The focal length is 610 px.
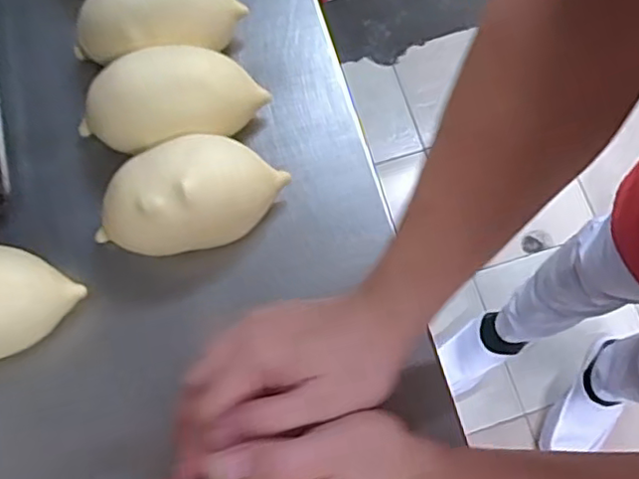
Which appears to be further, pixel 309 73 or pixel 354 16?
pixel 354 16

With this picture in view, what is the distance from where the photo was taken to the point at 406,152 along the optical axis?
1.42 m

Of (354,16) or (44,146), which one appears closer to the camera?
(44,146)

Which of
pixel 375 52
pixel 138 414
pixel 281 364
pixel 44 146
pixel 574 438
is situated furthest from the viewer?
pixel 375 52

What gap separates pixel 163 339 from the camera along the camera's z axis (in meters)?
0.43

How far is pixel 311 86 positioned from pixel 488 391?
880 mm

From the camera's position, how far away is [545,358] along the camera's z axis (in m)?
1.19

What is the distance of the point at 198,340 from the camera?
42.4 centimetres

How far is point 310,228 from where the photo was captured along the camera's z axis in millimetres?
455

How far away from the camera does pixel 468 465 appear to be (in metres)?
0.32

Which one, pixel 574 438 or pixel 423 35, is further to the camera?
pixel 423 35

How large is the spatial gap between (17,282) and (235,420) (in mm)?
183

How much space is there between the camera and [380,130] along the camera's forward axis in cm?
141.9

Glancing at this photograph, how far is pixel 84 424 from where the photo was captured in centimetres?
43.1

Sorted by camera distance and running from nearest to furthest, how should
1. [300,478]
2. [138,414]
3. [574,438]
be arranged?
[300,478] < [138,414] < [574,438]

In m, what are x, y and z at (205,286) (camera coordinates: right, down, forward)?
(-0.080, 0.033, 0.435)

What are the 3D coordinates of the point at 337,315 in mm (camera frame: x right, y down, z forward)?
(11, 44, 357)

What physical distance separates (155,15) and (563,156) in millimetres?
314

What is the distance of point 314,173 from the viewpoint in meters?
0.47

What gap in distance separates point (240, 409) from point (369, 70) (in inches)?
48.77

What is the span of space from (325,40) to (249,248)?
191 mm

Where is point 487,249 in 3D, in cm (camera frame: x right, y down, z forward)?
(9.6, 0.6, 34.7)

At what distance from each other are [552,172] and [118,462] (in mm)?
330
